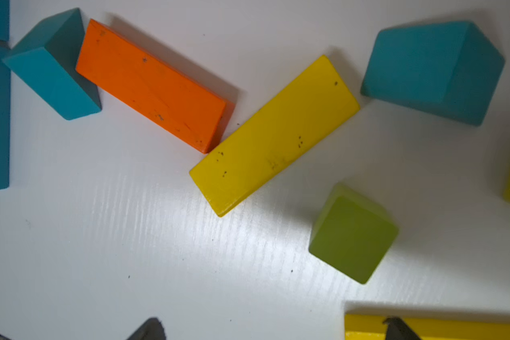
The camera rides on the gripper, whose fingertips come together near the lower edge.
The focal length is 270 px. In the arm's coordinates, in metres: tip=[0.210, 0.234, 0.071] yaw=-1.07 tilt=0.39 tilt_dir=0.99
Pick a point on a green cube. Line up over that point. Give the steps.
Green cube: pixel (354, 228)
Where the gripper would land: (292, 258)
Offset right in the image ≈ 0.031 m
Offset up in the image ≈ 0.027 m
Image right, in the arm's axes = (cos(yaw), sin(yaw)) = (cos(-1.07), sin(-1.07)) = (0.480, -0.877)
Image up, in the arm's axes = (-sin(yaw), cos(yaw)) = (0.877, 0.480)
Move = offset right × image right + offset up × image up = 0.031 × (0.480, -0.877) + 0.027 × (0.877, 0.480) = (0.039, -0.014) m
Target = tip + move = (0.210, 0.234) + (0.039, -0.014) = (0.249, 0.220) m
Distance to move = √(0.039² + (-0.014)²) = 0.041 m
Lined up before the move (within 0.02 m)? 0.041 ≥ 0.02, so no
